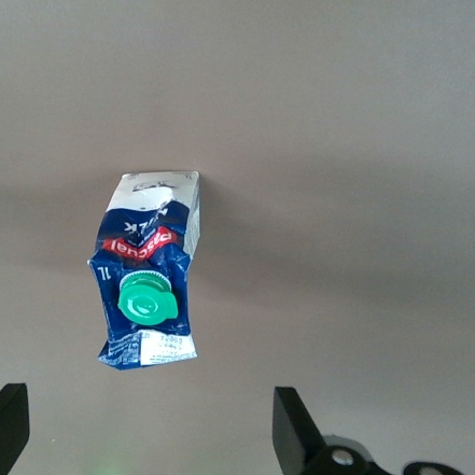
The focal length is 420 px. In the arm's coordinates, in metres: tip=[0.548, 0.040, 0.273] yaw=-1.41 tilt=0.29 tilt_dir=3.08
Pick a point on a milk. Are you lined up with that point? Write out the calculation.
Milk: at (148, 276)
Spot straight below the gripper: (170, 296)
Offset right in the image ≈ -0.014 m
Offset up in the image ≈ 0.008 m
Image right, in the arm's axes = (cos(yaw), sin(yaw)) = (cos(-1.41), sin(-1.41)) = (0.160, -0.987)
Image up, in the arm's axes = (-sin(yaw), cos(yaw)) = (0.987, 0.160)
Move = offset right * image right + offset up * image up = -0.014 * (0.160, -0.987) + 0.008 * (0.987, 0.160) = (0.006, 0.015) m
New position = tip + move = (0.548, 0.040) + (0.006, 0.015) = (0.554, 0.055) m
Length of the move = sqrt(0.006^2 + 0.015^2) = 0.016 m
Lined up (within 0.02 m)? 0.016 < 0.02, so yes
